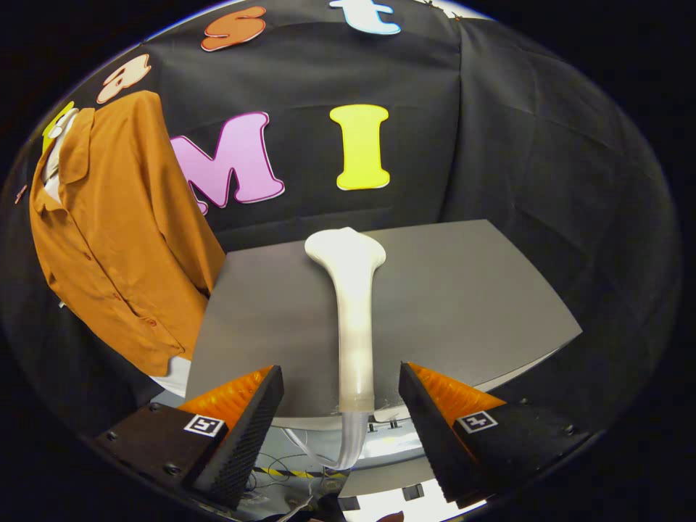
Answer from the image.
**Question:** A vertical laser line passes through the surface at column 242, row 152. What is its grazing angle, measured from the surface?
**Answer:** 4 degrees

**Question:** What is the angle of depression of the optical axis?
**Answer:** 43 degrees

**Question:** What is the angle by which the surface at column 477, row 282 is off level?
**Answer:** 0 degrees

